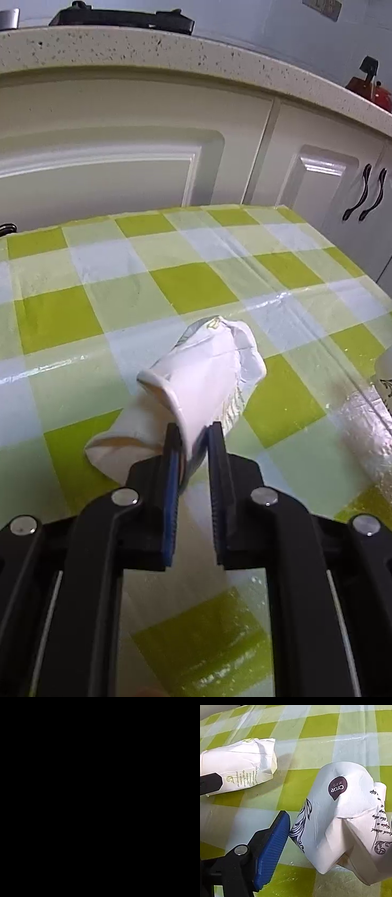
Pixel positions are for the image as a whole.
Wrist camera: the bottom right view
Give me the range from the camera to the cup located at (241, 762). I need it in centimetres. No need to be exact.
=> 19 cm.
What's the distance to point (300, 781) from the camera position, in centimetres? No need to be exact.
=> 22 cm.
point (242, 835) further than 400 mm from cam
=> No.
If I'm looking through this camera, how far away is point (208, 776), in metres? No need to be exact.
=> 0.18 m.
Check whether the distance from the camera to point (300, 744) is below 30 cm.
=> Yes.
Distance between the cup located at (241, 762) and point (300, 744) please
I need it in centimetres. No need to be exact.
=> 10 cm.
